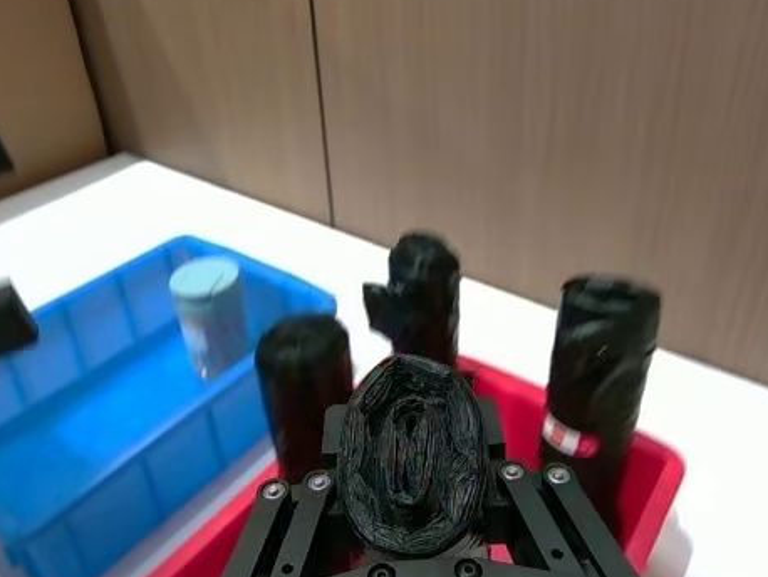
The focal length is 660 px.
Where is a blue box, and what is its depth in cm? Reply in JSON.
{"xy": [72, 441], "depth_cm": 45.0}
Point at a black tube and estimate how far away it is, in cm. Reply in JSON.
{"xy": [609, 316], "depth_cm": 29.2}
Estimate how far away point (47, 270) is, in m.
0.642
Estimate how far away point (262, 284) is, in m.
0.494
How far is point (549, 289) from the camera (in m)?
0.559
